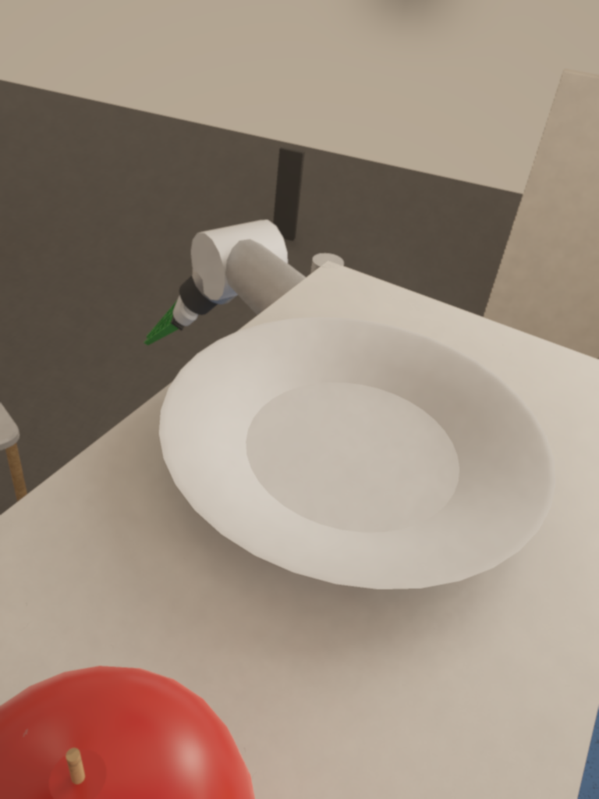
Query: Range to the plate at x=357, y=452, in inches? A rough figure will do. Return JSON.
Result: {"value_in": 12}
Query: Which object lies further away from the lens, the spot at pixel x=226, y=768 or the spot at pixel x=155, y=140? Return JSON.
Result: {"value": "spot at pixel x=155, y=140"}
Query: Quick one: depth of the spot at pixel x=144, y=326, in inches? A rough figure will do. Return JSON.
Result: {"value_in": 115}
Query: Distance of the spot at pixel x=165, y=320 from the lens, in inches? A rough figure will do. Return JSON.
Result: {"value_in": 48}
Query: Who's closer to the camera, the spot at pixel x=331, y=220 or the spot at pixel x=281, y=644? Return JSON.
Result: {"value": "spot at pixel x=281, y=644"}
